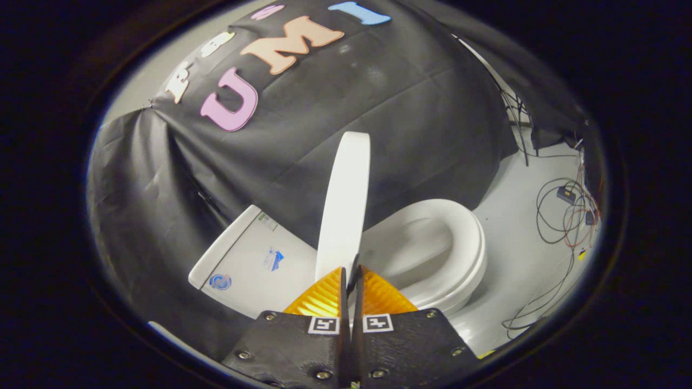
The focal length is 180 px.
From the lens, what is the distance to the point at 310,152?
67.6 cm

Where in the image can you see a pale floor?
(519,259)

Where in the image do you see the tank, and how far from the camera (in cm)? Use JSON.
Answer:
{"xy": [243, 259], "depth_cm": 34.7}

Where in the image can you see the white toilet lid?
[346, 200]

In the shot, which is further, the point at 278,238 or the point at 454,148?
the point at 454,148

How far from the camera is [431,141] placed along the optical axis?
0.614 metres

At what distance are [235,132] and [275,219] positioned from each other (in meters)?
0.538

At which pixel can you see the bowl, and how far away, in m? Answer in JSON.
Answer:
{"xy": [416, 248], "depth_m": 0.391}

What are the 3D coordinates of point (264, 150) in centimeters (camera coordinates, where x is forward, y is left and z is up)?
(67.2, 37.3, 25.4)

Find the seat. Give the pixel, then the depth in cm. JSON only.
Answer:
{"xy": [475, 254], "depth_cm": 24.1}

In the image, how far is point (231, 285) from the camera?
0.274 m

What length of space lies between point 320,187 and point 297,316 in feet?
2.323

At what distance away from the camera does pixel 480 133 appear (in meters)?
0.564

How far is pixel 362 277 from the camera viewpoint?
12.0 cm

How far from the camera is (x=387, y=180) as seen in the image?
2.340 ft

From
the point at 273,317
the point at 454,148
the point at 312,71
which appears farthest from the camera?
the point at 454,148

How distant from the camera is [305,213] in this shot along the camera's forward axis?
0.831m

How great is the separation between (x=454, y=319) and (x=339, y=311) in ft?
1.766

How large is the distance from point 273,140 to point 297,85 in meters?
0.284

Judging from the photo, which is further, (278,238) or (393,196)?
(393,196)

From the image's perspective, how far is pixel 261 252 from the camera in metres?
0.414

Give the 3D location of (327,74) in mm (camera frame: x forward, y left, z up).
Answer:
(501, 86, 556)
